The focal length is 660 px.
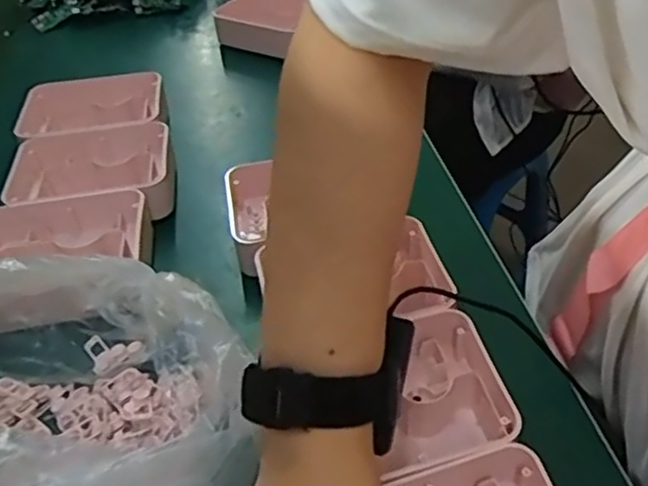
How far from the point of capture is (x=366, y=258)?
306 millimetres

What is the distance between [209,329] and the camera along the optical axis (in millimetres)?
412

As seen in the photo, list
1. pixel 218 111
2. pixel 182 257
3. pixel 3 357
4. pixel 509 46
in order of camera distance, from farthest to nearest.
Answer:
pixel 218 111, pixel 182 257, pixel 3 357, pixel 509 46

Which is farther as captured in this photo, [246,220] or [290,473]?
[246,220]

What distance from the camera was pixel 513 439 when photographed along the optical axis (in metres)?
0.369

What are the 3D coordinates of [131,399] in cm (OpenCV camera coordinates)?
(-11.6, 9.4, 43.0)

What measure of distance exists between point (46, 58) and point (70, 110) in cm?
24.2

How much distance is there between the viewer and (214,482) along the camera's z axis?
0.359 meters

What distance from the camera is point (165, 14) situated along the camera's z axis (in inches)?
34.16

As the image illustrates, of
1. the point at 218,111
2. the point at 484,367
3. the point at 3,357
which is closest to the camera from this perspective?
the point at 484,367

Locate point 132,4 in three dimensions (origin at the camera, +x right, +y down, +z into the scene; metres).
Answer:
(-0.249, -0.313, 0.859)

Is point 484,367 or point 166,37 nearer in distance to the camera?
point 484,367

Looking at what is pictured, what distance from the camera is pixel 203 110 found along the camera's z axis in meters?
0.705

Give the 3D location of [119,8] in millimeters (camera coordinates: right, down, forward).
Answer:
(-267, -310, 862)

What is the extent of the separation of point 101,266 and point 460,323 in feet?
0.775

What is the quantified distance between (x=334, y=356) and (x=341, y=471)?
48 millimetres

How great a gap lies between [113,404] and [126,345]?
0.045 m

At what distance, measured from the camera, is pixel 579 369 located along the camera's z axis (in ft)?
1.494

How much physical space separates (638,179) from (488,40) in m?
0.165

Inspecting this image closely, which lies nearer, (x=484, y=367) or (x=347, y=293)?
(x=347, y=293)

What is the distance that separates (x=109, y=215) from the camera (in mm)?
557

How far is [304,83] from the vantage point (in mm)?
311

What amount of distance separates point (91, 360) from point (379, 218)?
0.827 ft
